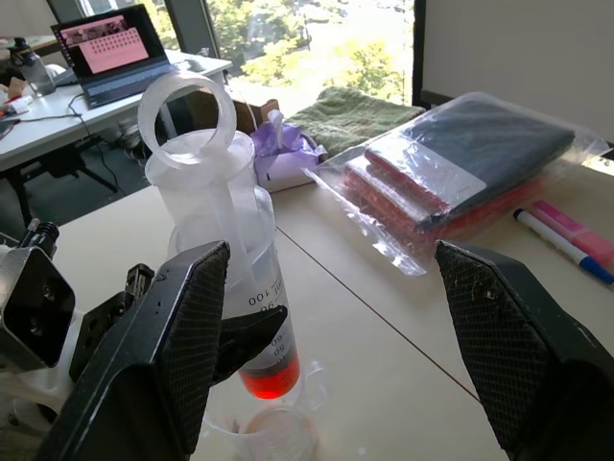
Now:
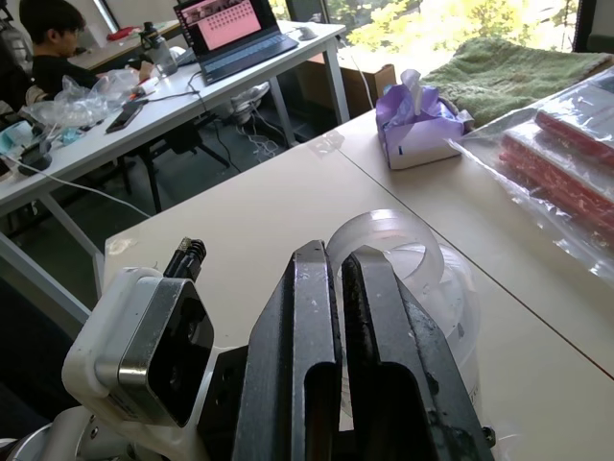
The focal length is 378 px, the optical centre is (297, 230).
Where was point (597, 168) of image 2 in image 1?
[402, 191]
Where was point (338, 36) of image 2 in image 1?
[225, 71]
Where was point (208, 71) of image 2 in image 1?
[91, 94]
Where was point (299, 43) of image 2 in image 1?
[188, 74]
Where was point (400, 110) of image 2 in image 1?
[267, 144]
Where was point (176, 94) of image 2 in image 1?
[54, 116]
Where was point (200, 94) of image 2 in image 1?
[83, 117]
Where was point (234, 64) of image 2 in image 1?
[120, 90]
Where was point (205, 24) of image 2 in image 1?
[88, 47]
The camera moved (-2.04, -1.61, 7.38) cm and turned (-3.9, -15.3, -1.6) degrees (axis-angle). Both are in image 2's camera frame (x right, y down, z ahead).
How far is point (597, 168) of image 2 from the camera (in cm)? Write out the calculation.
Same point in image 1: (402, 191)
Lens distortion: too large to triangulate
Estimated depth: about 31.0 cm
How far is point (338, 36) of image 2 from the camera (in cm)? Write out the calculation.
Same point in image 1: (225, 71)
Lens distortion: small
Without the rotation = (225, 71) rotated by (3.9, 15.3, 1.6) degrees = (331, 41)
Parallax in x = 331 - 338 = -7 px, too small to triangulate
Estimated depth: about 124.6 cm
